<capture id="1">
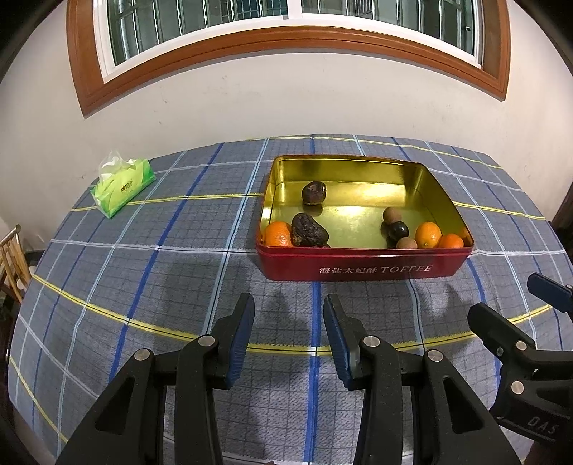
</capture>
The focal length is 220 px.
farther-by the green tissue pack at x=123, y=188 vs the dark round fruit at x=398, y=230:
3.8 inches
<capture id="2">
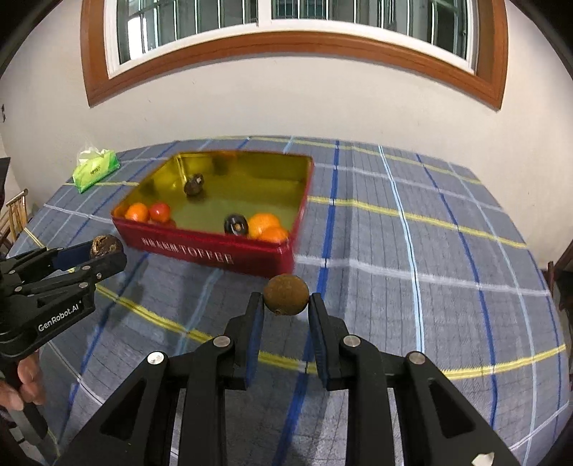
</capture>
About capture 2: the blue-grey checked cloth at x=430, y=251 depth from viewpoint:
9.2 inches
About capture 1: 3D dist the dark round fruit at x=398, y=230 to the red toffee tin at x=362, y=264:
3.1 inches
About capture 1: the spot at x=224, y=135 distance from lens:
22.9 inches
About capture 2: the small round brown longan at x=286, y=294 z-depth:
4.4 inches
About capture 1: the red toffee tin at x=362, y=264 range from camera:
7.7 inches
